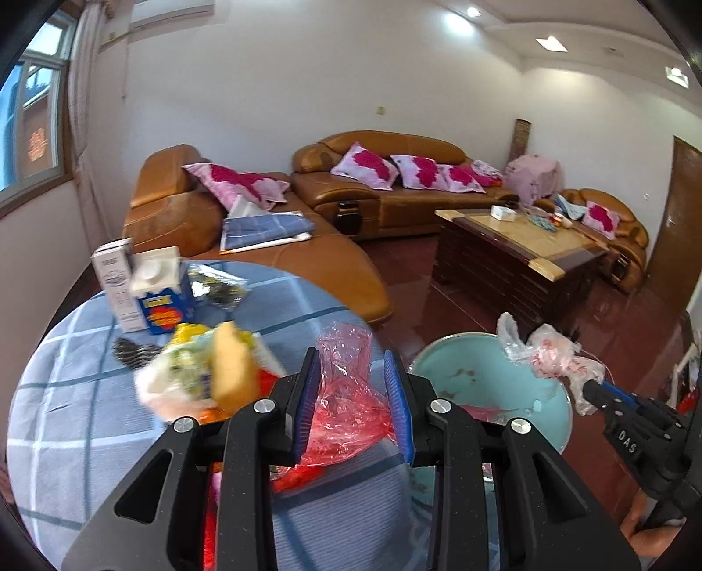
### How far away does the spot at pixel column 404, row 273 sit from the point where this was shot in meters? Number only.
1.73

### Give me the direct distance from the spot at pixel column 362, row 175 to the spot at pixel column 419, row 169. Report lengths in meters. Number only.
0.60

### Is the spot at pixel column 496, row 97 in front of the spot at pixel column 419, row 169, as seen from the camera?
no

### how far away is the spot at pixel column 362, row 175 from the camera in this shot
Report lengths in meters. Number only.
2.00

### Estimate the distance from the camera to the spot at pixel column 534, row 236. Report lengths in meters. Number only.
1.25

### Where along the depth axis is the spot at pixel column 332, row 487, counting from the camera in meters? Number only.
0.17

